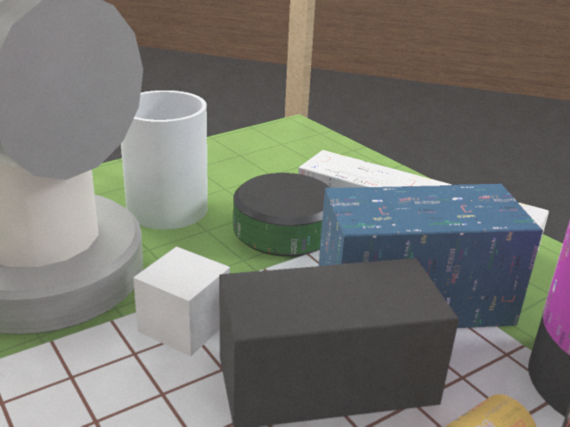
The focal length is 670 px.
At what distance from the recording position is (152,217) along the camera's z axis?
54.4 cm

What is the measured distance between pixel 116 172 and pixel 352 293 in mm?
339

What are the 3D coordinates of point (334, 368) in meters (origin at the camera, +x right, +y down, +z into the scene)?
(0.026, 0.083, 0.360)

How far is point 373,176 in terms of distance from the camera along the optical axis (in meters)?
0.564

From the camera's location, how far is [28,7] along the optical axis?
13.52 inches

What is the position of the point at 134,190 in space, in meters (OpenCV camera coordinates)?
(-0.122, -0.018, 0.539)

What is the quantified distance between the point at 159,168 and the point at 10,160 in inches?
6.35

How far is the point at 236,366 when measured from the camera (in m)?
0.344

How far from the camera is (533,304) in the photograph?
1.585ft

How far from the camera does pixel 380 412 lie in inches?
15.17

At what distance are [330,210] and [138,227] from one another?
14.5 centimetres

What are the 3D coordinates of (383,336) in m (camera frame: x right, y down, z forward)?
(0.052, 0.065, 0.356)

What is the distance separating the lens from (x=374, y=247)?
413mm

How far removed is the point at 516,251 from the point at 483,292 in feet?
0.113

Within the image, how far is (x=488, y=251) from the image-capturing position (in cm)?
42.5

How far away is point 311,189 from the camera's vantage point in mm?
545

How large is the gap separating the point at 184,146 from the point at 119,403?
0.214 meters

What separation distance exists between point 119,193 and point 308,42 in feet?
5.815
